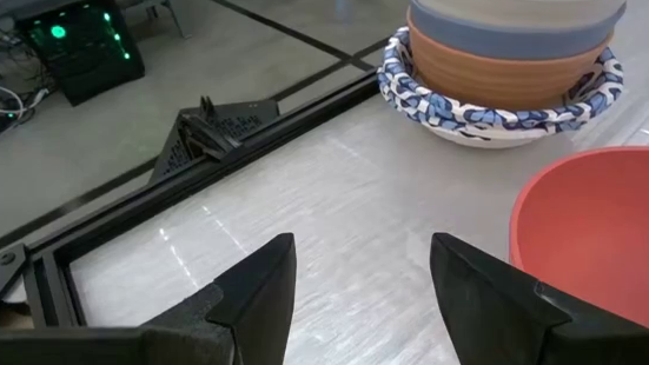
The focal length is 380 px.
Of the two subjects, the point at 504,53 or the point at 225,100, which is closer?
the point at 504,53

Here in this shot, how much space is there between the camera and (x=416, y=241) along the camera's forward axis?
0.912 ft

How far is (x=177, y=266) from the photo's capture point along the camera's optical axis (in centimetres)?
28.6

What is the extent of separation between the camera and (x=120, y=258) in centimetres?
29.3

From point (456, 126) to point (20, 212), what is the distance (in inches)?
61.46

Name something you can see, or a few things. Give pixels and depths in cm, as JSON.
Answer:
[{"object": "red bowl", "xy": [618, 230], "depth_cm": 22.5}]

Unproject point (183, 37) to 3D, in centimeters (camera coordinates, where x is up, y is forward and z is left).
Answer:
(88.3, 231.0, 85.7)

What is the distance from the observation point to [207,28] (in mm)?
2374

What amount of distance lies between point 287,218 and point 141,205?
0.120 metres

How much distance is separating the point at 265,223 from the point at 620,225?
0.786 feet

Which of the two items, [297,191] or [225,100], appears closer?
[297,191]

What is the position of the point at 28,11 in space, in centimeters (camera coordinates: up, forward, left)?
(72.1, 159.8, 124.4)

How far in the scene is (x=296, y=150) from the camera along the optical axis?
1.201ft

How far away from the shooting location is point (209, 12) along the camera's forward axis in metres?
2.594

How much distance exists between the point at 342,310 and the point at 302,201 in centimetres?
10.3

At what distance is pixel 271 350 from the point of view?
0.265 ft

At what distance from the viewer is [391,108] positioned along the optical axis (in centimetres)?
39.6

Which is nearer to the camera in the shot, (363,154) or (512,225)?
(512,225)
